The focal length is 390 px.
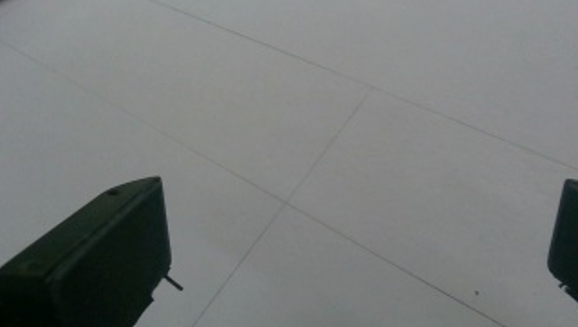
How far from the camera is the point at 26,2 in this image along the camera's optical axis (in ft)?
1.14

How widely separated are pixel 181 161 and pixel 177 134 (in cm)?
2.1

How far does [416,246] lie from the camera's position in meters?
0.18

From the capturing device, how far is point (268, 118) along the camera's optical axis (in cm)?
24.2

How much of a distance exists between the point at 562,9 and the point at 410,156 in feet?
0.53

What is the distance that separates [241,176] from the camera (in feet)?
0.73

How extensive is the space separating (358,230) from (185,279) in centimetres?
8.9

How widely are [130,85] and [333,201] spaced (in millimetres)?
164

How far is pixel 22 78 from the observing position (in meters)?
0.30

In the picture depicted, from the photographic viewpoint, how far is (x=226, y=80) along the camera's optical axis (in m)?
0.26

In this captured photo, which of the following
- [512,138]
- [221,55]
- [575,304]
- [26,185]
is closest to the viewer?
[575,304]

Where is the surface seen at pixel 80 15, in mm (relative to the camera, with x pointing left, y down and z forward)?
(166, -118, 328)

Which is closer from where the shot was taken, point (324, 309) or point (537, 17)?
point (324, 309)

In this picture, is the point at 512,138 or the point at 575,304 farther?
the point at 512,138

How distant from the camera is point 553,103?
0.21 meters

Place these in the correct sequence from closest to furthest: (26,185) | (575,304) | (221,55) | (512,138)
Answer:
(575,304) → (512,138) → (26,185) → (221,55)

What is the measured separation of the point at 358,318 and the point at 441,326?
3.6 centimetres

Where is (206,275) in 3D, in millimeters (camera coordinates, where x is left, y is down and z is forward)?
(40, 55, 195)

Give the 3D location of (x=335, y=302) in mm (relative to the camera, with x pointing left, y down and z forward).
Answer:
(-21, 64, 177)

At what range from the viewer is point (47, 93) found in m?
0.28

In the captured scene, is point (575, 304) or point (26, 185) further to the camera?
point (26, 185)

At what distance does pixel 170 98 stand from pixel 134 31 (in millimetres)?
82

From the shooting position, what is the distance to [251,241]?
20.1 cm
